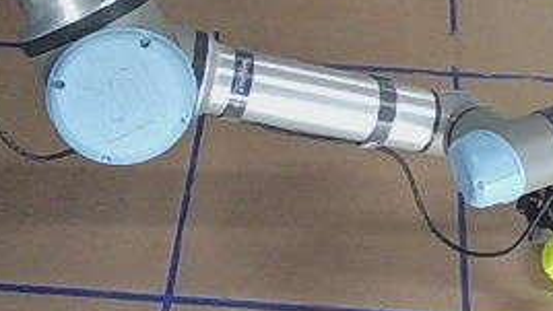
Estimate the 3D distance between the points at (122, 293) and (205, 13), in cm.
50.0
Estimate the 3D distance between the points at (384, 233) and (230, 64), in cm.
41.6
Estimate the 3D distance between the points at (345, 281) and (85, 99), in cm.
55.8
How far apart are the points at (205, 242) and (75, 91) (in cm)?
52.6
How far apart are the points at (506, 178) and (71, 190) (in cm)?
66.5
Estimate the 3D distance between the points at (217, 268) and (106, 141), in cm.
48.5
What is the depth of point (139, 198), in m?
1.115
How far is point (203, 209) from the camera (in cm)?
110.1
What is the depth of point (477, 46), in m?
1.274
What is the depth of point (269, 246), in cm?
106.8
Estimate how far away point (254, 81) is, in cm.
79.3
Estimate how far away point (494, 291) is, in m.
1.031
